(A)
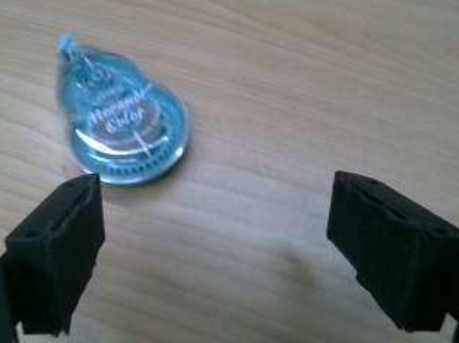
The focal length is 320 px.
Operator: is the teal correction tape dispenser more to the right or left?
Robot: left
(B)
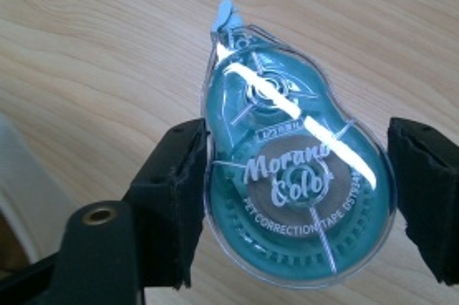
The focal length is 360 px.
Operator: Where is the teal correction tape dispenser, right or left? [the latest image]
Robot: right
